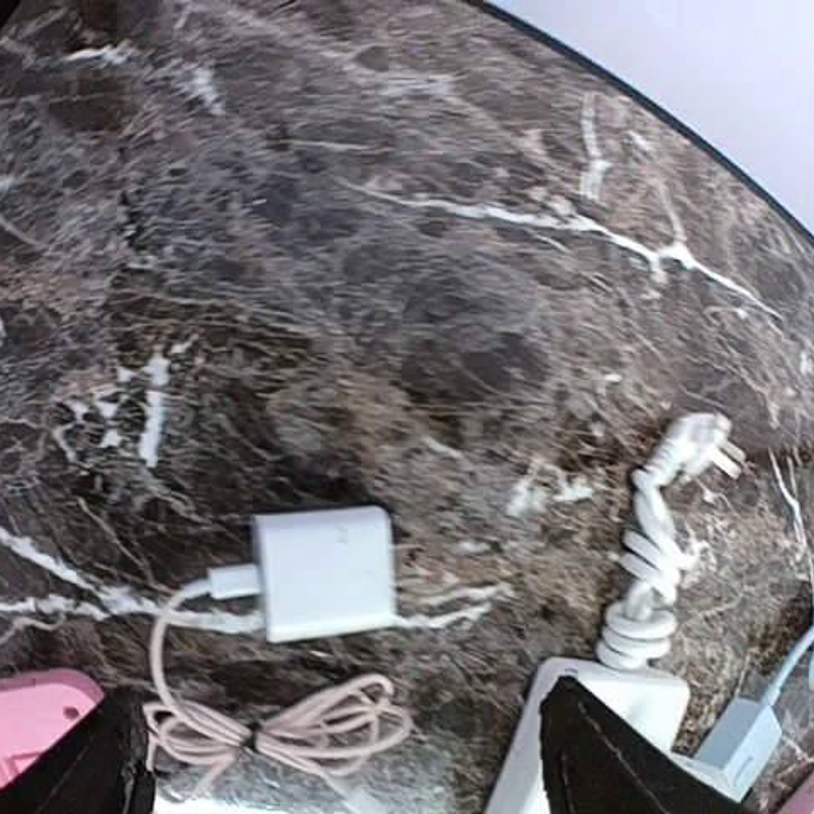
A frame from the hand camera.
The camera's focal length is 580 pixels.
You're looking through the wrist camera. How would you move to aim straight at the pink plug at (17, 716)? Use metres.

left by 0.111m / down by 0.075m

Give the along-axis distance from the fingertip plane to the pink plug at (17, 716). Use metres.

0.041m

